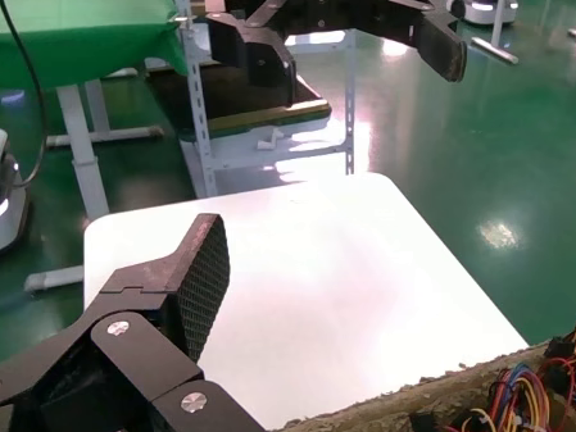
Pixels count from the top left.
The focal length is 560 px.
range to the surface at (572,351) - 37 centimetres
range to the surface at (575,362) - 37 centimetres
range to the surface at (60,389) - 10 centimetres
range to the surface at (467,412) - 37 centimetres
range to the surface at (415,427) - 36 centimetres
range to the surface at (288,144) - 195 centimetres
